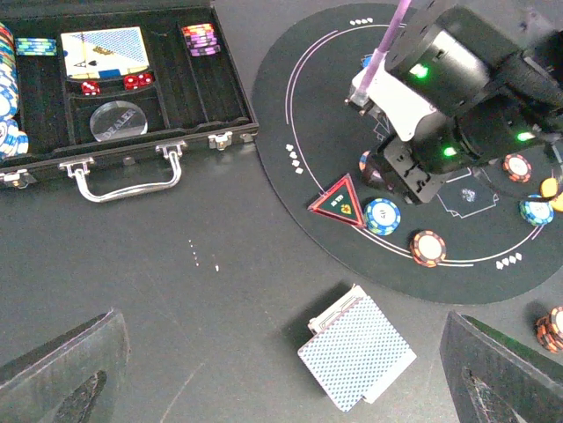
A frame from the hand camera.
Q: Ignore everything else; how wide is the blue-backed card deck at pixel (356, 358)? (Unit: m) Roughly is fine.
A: about 0.09 m
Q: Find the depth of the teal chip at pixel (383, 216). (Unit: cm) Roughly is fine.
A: about 40 cm
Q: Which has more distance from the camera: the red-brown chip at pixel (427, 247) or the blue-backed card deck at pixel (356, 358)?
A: the red-brown chip
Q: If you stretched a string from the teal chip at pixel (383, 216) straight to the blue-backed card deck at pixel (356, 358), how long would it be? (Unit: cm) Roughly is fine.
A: about 16 cm
